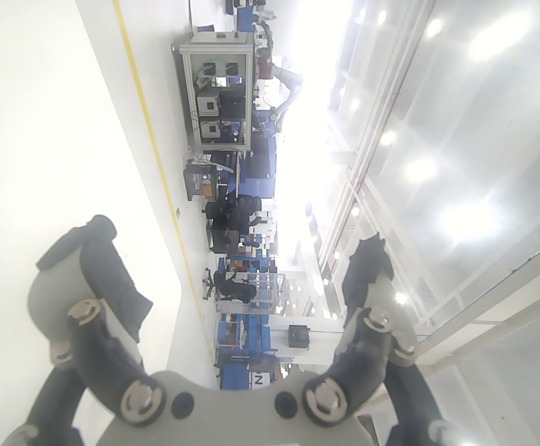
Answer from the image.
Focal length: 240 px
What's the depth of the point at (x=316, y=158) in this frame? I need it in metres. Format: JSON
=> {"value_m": 6.913}
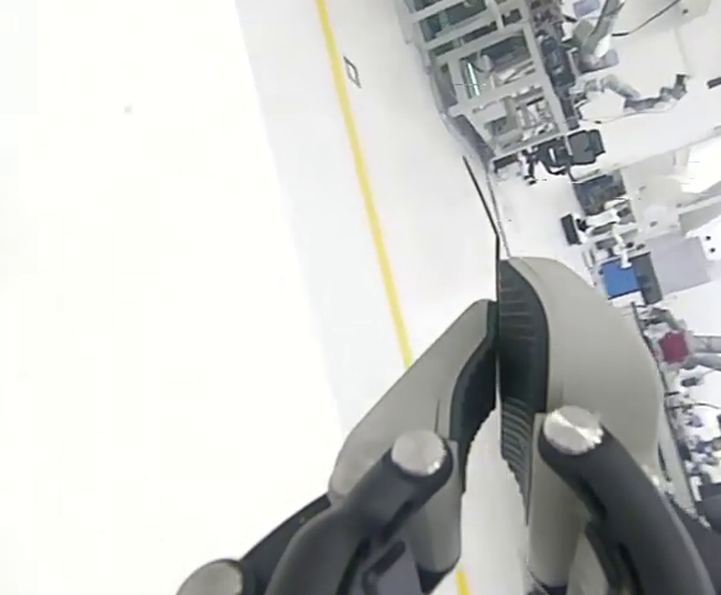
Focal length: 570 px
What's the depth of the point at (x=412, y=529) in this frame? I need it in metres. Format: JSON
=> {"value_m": 0.079}
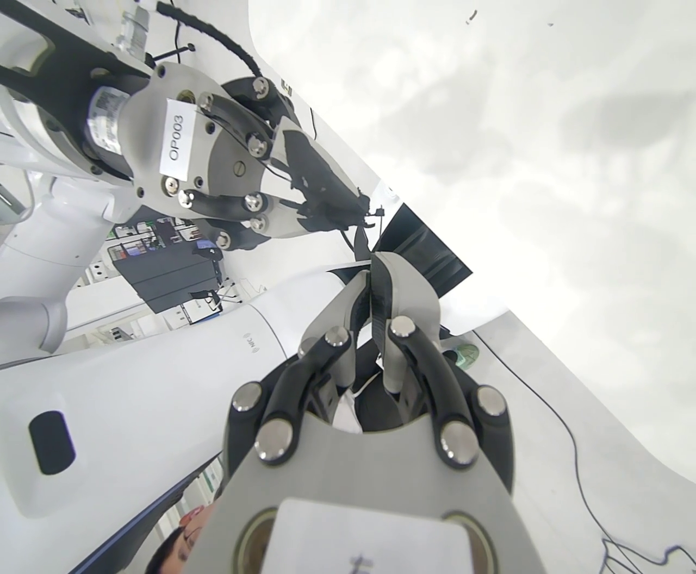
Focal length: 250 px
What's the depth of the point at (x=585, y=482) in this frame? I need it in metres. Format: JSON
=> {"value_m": 1.076}
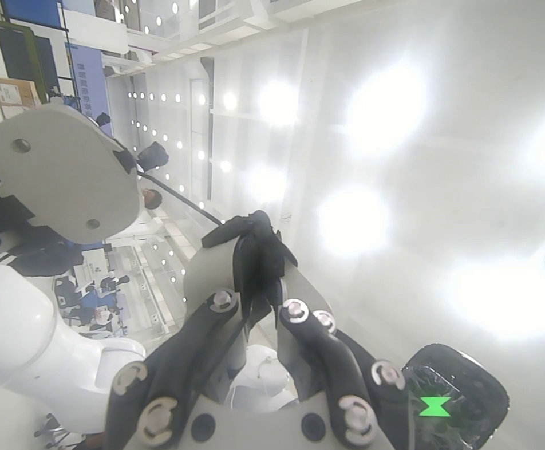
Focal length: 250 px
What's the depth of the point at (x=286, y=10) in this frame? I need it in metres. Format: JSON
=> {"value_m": 4.747}
